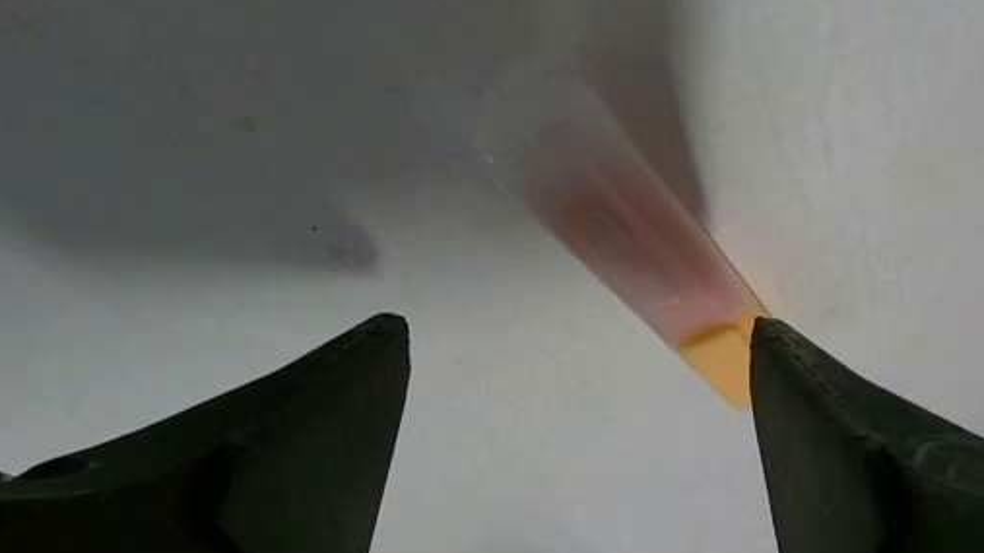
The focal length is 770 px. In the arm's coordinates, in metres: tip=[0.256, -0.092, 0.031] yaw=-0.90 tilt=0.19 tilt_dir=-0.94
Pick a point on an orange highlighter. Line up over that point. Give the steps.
Orange highlighter: pixel (554, 144)
Spot straight below the gripper: (560, 255)
Offset right in the picture ~ 0.000 m
Offset up in the picture ~ 0.036 m
Picture right, in the arm's axes = (cos(yaw), sin(yaw)) = (cos(-0.90), sin(-0.90)) = (0.622, -0.783)
Picture up, in the arm's axes = (-sin(yaw), cos(yaw)) = (0.783, 0.622)
Move = offset right * picture right + offset up * picture up = 0.000 * (0.622, -0.783) + 0.036 * (0.783, 0.622) = (0.028, 0.022) m
Goal = tip + move = (0.256, -0.092) + (0.028, 0.022) = (0.284, -0.070) m
Length of the move = sqrt(0.028**2 + 0.022**2) = 0.036 m
Already lined up (within 0.02 m)? 0.036 >= 0.02, so no
